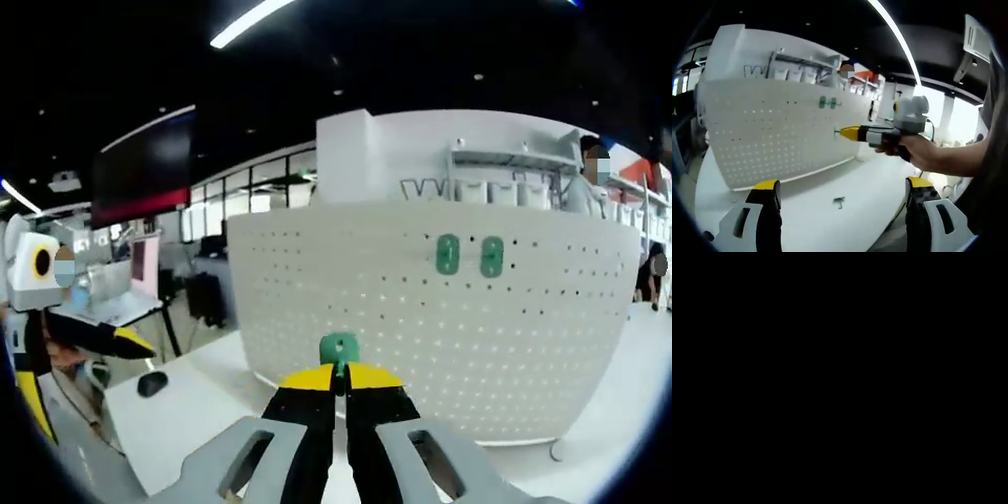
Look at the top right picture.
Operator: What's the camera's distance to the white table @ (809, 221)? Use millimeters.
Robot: Around 239 millimeters
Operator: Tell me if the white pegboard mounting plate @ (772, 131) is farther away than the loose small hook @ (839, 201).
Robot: Nope
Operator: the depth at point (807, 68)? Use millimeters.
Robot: Around 2537 millimeters
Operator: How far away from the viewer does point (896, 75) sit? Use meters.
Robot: Around 4.302 meters
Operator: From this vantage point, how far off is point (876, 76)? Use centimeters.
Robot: Around 444.5 centimeters
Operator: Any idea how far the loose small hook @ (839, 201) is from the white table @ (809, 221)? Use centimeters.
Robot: Around 13.8 centimeters
